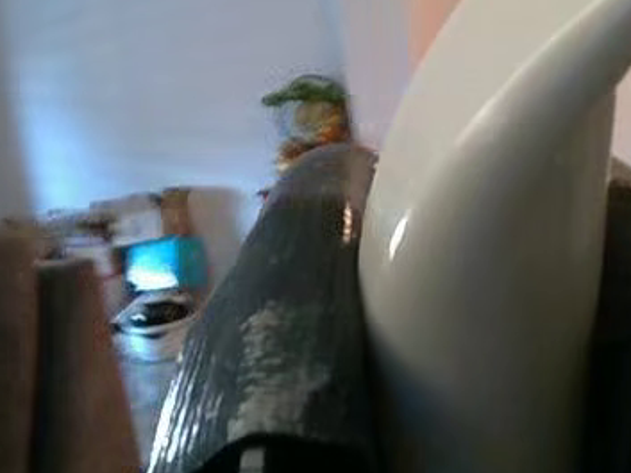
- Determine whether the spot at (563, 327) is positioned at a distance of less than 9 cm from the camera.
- Yep.
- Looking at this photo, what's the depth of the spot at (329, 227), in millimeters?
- The camera is 68 mm from the spot at (329, 227).
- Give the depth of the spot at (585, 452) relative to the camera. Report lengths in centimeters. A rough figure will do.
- It's 7 cm away.
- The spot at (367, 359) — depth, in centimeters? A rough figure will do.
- The spot at (367, 359) sits about 6 cm away.
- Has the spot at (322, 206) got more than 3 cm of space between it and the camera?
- Yep.
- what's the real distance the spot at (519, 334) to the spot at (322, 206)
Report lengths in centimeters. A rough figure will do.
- Close to 2 cm.
